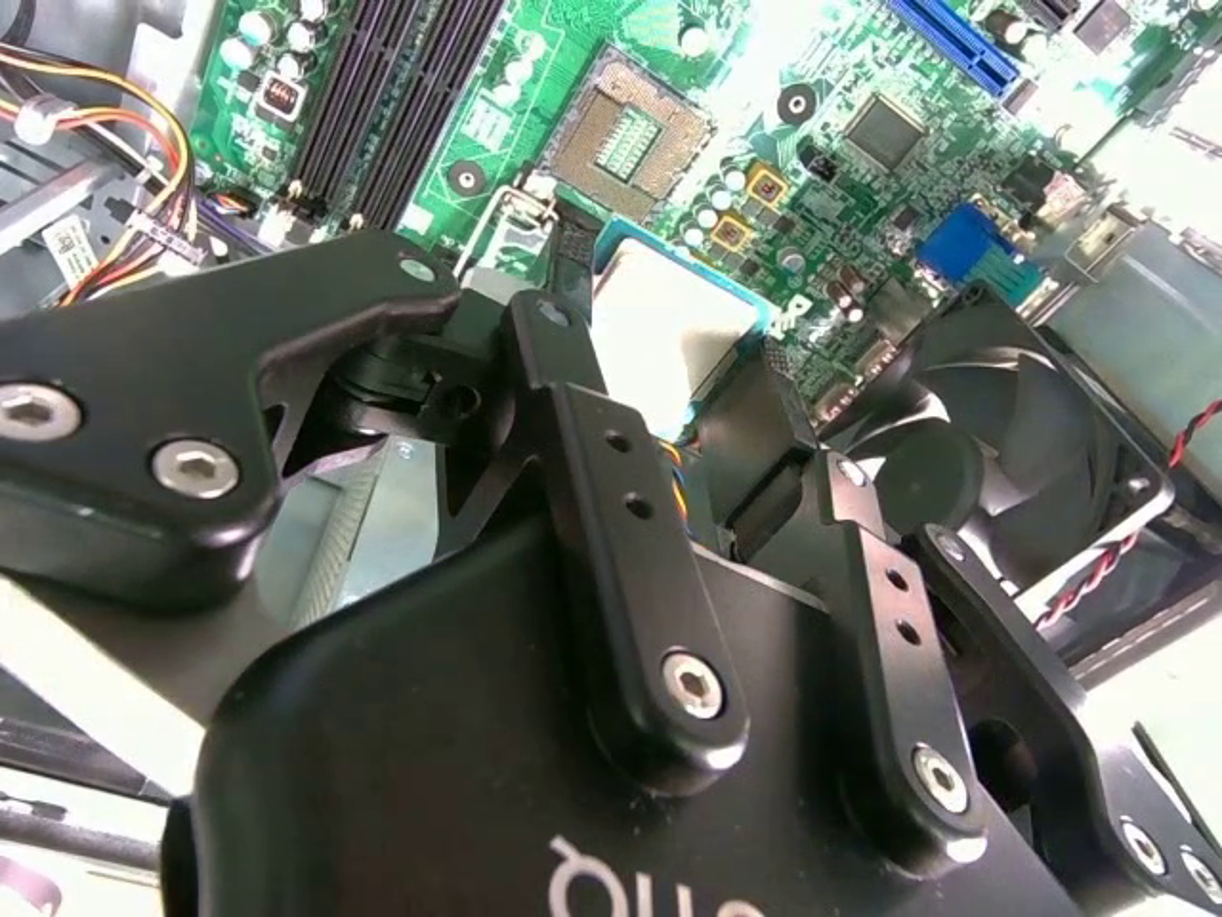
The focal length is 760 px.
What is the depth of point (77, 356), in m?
0.067
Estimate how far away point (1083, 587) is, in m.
0.149
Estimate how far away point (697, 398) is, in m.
0.162
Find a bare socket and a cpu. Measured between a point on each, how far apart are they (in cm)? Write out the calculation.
Bare socket: pixel (625, 134), depth ≈ 23.4 cm
Cpu: pixel (673, 316), depth ≈ 15.0 cm
Offset across the image ≈ 7.3 cm
Depth offset = 23.4 − 15.0 = 8.4 cm
Total distance = √(offset across the image² + depth offset²) = √(7.3² + 8.4²) = 11.1 cm
